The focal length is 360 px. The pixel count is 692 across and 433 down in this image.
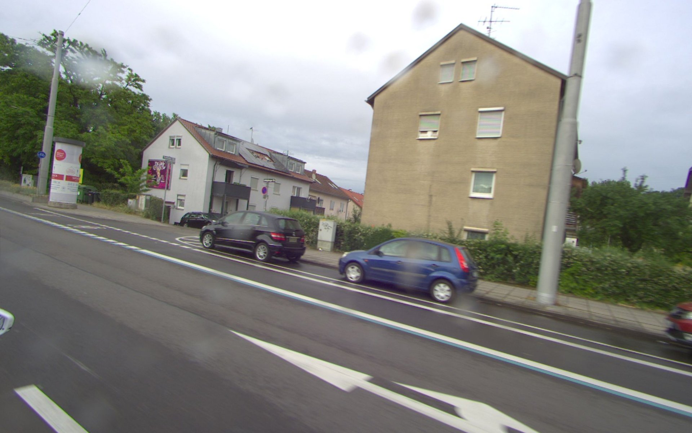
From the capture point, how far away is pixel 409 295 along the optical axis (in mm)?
9305

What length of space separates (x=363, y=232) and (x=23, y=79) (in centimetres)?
3511

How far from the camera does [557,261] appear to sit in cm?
974

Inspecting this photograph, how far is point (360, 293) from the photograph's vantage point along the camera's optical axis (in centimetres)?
871

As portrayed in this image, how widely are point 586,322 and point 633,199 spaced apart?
6.37 meters

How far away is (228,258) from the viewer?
37.8 ft

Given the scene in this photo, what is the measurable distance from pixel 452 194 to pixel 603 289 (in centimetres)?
742

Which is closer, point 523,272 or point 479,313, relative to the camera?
point 479,313

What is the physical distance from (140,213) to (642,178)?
26647mm

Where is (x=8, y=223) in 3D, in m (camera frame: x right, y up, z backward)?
(-12.10, 0.09, -12.71)

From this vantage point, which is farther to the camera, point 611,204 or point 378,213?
point 378,213

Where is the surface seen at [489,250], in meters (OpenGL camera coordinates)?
(5.35, -0.87, -13.42)

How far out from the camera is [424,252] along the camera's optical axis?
942 cm

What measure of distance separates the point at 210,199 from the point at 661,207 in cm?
3014

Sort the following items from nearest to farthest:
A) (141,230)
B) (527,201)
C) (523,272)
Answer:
(523,272) < (527,201) < (141,230)

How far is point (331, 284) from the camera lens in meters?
9.34

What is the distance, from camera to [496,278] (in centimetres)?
1336

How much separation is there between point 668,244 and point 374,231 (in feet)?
34.4

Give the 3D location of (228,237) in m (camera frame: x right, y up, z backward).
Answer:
(-4.14, -0.38, -12.36)

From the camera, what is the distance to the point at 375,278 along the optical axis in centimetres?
958

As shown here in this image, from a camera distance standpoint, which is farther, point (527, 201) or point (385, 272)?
point (527, 201)

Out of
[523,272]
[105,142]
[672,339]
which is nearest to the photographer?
[672,339]

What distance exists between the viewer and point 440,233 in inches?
688
